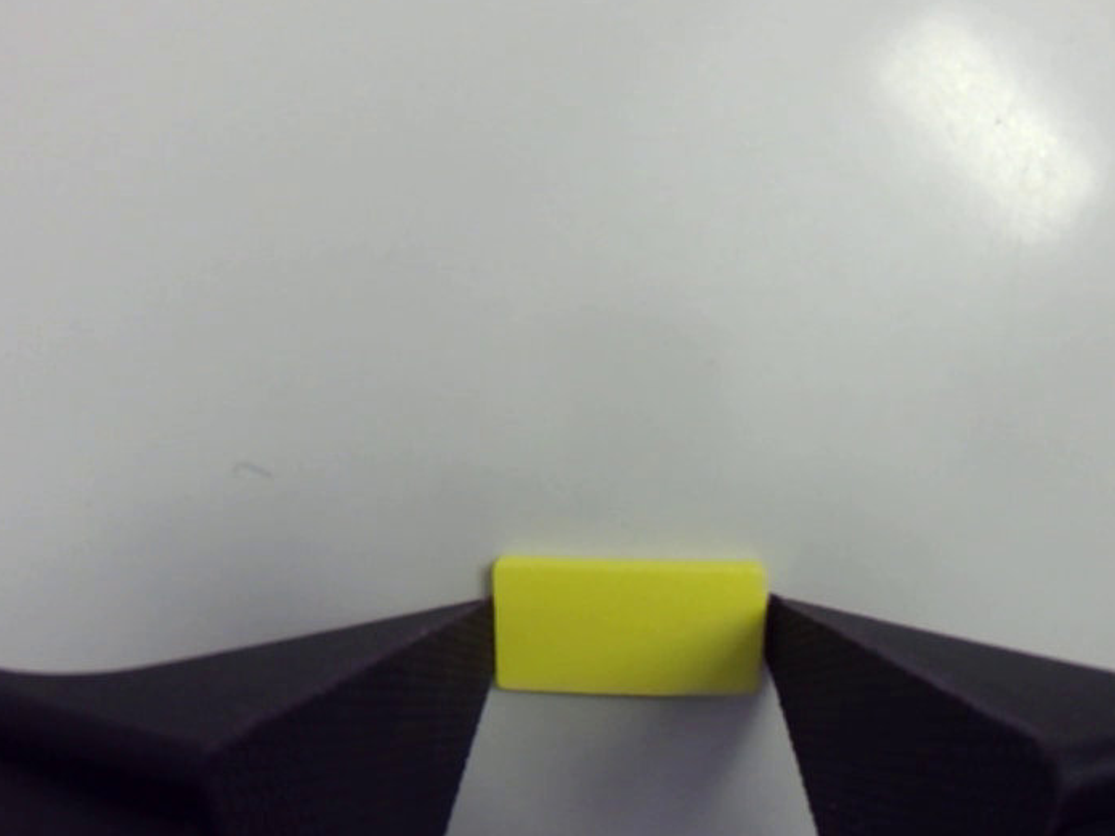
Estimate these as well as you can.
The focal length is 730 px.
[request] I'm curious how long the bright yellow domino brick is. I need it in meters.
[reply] Around 0.04 meters.
